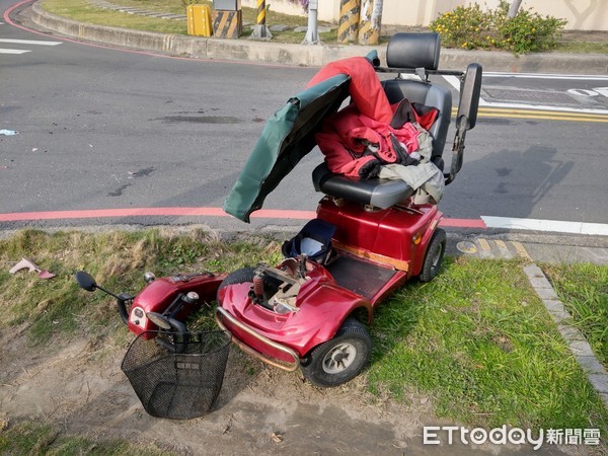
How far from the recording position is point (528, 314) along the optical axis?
12.0 ft

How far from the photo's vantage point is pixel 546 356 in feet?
10.8

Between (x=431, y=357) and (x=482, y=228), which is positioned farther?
(x=482, y=228)

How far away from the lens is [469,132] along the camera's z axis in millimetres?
7211

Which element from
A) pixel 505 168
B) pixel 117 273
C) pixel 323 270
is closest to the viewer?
pixel 323 270

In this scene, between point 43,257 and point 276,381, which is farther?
point 43,257

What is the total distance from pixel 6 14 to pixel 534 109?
652 inches

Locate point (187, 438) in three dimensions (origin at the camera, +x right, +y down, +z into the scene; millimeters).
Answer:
(-617, 1119, 2719)

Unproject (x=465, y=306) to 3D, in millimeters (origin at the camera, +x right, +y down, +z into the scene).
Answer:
(1190, 578, 3762)

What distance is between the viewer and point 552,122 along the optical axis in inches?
304

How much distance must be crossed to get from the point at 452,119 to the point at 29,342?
245 inches

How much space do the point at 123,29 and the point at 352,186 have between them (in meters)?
11.5

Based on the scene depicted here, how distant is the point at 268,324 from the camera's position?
2.84m

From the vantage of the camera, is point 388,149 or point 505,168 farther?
point 505,168

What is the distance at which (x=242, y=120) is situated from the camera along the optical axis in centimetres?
740

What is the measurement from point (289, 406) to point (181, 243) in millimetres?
1889

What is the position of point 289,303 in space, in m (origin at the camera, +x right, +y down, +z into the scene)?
(-0.08, 0.42, 2.87)

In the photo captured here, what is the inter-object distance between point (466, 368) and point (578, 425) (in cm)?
66

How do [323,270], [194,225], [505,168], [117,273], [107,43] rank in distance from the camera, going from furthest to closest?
[107,43]
[505,168]
[194,225]
[117,273]
[323,270]

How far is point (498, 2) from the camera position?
532 inches

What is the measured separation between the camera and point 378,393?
3012 mm

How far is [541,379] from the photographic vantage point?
3.11 m

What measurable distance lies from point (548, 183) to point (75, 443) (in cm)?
536
